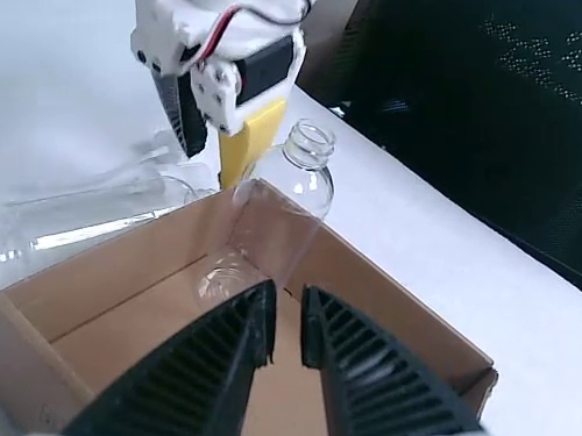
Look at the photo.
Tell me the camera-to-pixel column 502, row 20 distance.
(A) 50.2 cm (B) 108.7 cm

(A)

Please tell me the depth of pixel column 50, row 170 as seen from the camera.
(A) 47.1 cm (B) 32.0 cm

(B)

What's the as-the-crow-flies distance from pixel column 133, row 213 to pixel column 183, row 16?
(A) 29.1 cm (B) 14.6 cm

(B)

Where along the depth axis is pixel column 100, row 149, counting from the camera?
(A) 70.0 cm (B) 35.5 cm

(B)

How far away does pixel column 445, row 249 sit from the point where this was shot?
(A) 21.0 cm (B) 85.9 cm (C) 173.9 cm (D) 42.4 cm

(D)

